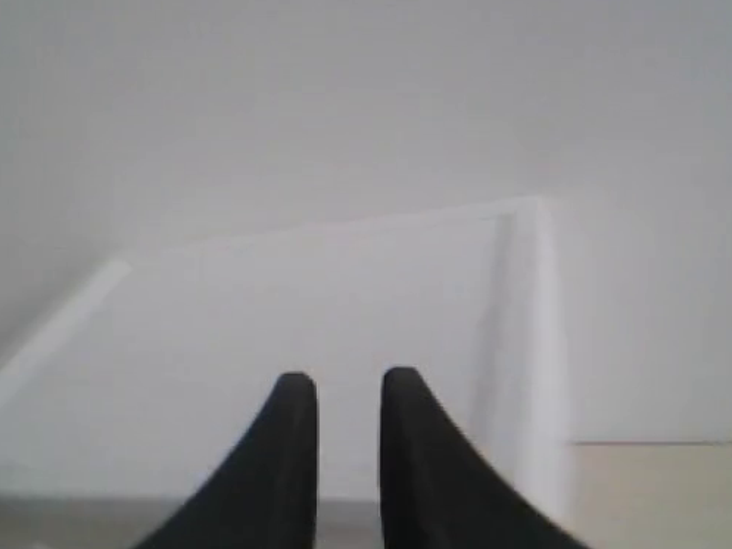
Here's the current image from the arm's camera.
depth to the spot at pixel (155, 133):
52 centimeters
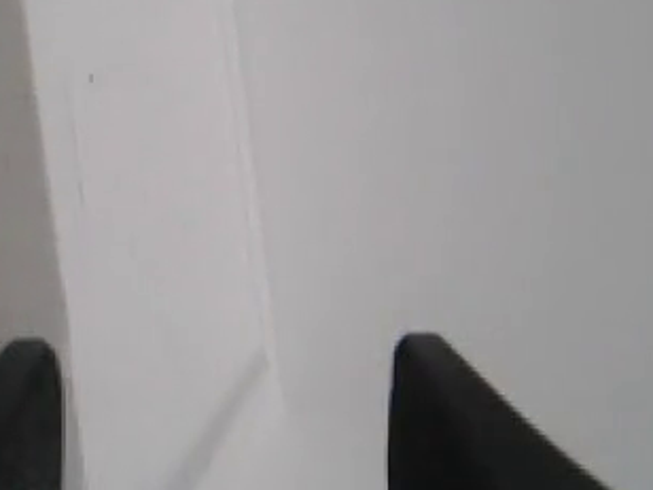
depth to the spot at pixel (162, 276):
32 centimeters
